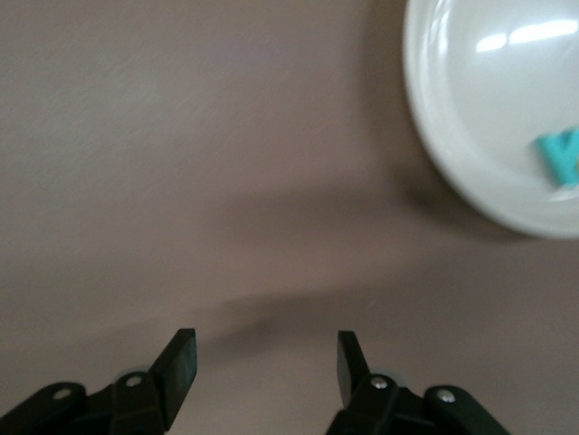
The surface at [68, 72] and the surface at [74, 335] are 14.8 cm apart.
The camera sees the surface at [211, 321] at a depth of 20.9 cm.
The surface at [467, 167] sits 19.6 cm from the camera.
